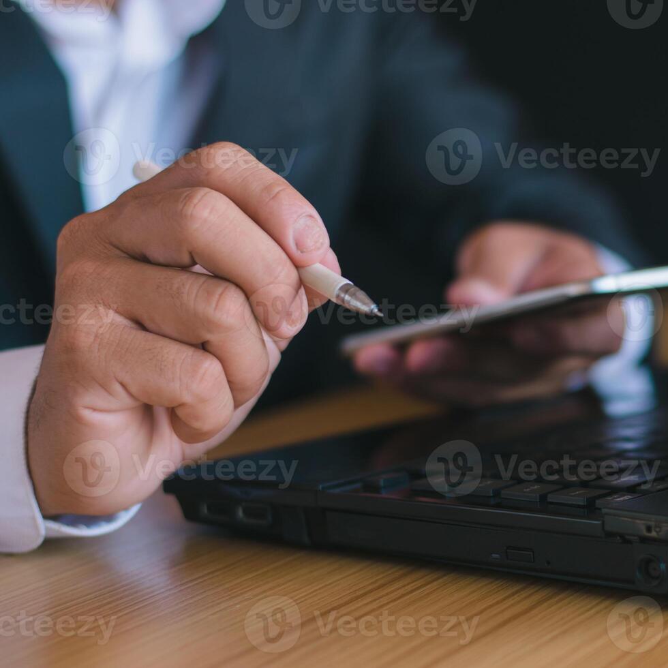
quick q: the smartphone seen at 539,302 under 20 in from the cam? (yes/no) no
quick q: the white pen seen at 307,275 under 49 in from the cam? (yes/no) yes
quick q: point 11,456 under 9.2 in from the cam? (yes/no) no
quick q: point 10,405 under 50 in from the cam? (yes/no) yes
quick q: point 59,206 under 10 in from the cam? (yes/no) no
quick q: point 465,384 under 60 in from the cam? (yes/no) yes
